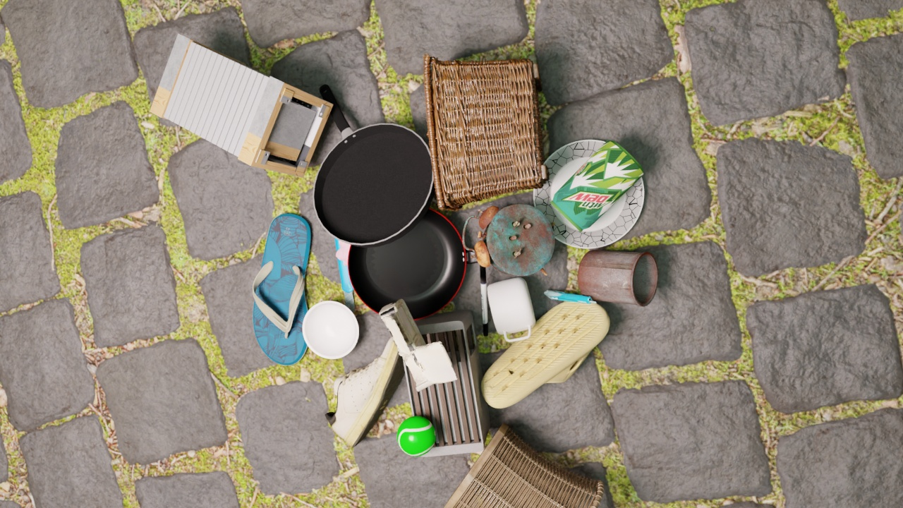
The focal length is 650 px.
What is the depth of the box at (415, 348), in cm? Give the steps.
Edges: (398, 300), (439, 383)
Actual size across the view ≈ 14.7 cm
Size in the image = √((439 - 398)² + (383 - 300)²) = 93 px
Distance from the camera = focal length · actual size / size in the image = 650 · 14.7 / 93 = 102.7 cm
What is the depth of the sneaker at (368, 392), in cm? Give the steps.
Edges: (393, 340), (334, 432)
Actual size across the view ≈ 20.4 cm
Size in the image = √((393 - 334)² + (432 - 340)²) = 109 px
Distance from the camera = focal length · actual size / size in the image = 650 · 20.4 / 109 = 121.7 cm
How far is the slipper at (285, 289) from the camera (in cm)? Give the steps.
Edges: (287, 212), (280, 365)
Actual size across the view ≈ 29.0 cm
Size in the image = √((287 - 280)² + (365 - 212)²) = 153 px
Distance from the camera = focal length · actual size / size in the image = 650 · 29.0 / 153 = 123.2 cm
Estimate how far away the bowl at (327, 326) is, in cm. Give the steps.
Edges: (330, 300), (330, 359)
Actual size across the view ≈ 11.2 cm
Size in the image = 359 - 300 = 59 px
Distance from the camera = focal length · actual size / size in the image = 650 · 11.2 / 59 = 123.4 cm
